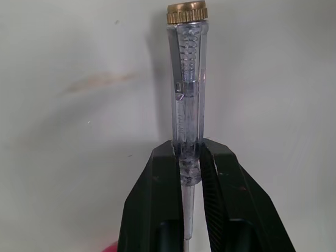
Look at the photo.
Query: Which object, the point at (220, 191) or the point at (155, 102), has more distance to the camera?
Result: point at (155, 102)
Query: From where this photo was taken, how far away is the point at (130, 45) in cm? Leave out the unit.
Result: 8.3
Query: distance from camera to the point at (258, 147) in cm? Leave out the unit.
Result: 10.7
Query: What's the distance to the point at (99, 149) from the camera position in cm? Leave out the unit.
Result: 10.0
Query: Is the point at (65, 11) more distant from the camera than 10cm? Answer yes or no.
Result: No
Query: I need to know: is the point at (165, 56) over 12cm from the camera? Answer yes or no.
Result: No
